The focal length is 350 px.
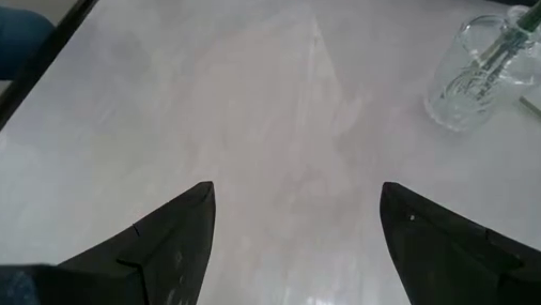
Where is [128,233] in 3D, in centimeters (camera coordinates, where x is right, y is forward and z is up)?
(-2.8, 6.9, -1.6)

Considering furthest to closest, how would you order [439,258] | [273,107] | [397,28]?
[397,28] > [273,107] > [439,258]

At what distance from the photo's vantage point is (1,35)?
618mm

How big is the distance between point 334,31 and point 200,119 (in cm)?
17.0

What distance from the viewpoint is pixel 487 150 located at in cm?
29.8

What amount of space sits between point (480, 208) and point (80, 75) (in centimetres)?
34.0

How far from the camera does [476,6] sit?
39.7 cm

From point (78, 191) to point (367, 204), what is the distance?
20.6cm

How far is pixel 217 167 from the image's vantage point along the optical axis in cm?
25.8

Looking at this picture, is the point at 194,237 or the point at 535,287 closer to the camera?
the point at 535,287

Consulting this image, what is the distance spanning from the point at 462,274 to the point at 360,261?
0.18 meters

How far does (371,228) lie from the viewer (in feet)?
0.82

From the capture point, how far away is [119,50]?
0.30m

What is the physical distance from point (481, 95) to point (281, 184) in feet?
0.55

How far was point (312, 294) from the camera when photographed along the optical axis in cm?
22.4

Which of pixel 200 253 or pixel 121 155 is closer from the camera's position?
pixel 200 253

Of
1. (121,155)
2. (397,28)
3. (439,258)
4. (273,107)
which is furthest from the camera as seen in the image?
(397,28)

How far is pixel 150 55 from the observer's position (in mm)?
302

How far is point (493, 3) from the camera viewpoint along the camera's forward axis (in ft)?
1.33

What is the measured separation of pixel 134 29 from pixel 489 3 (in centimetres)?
40.3

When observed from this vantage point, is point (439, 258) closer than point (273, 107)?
Yes

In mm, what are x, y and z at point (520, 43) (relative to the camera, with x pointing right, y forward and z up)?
(169, 230, 74)

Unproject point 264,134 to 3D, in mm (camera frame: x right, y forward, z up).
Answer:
(-5, 278, 15)
